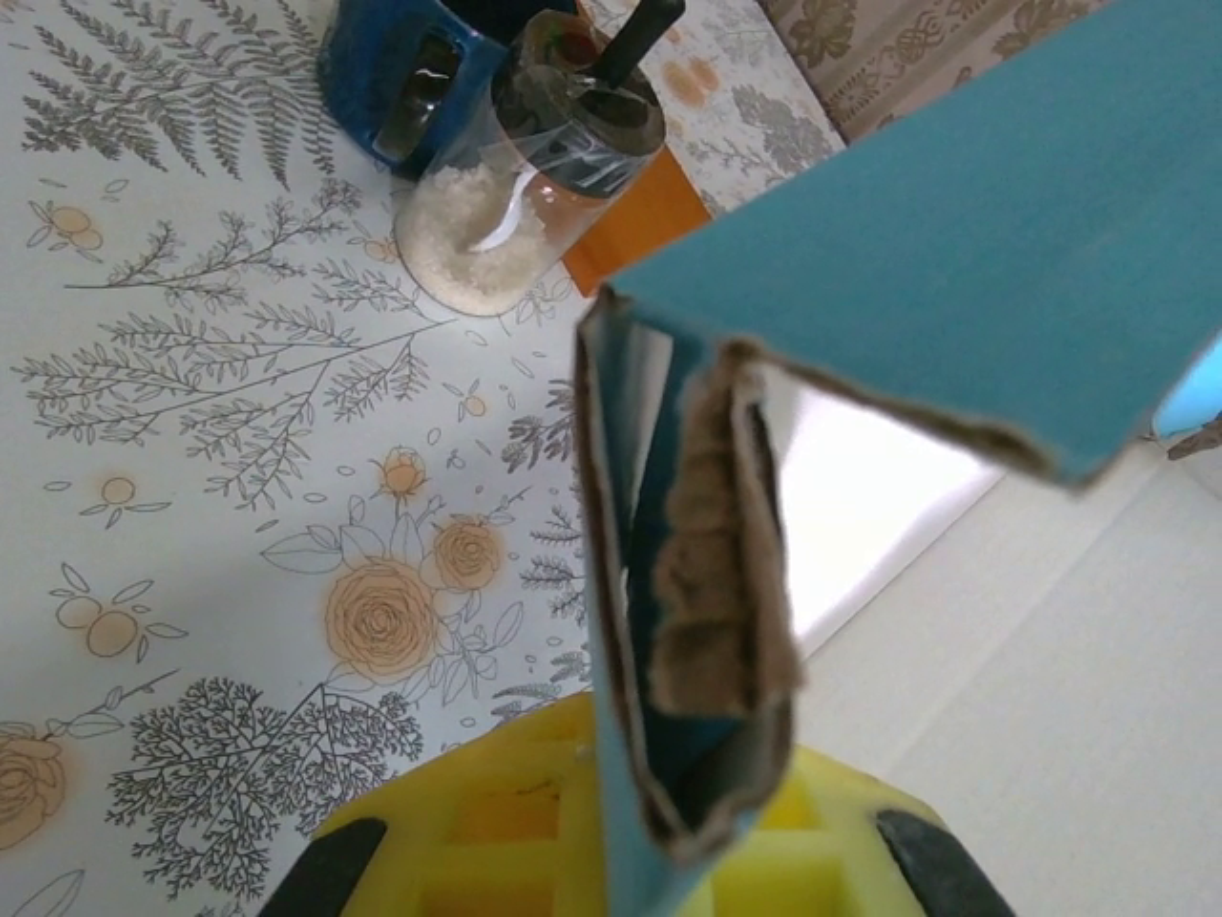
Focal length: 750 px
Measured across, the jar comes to 2 inches.
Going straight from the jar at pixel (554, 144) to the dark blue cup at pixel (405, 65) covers 3 inches.
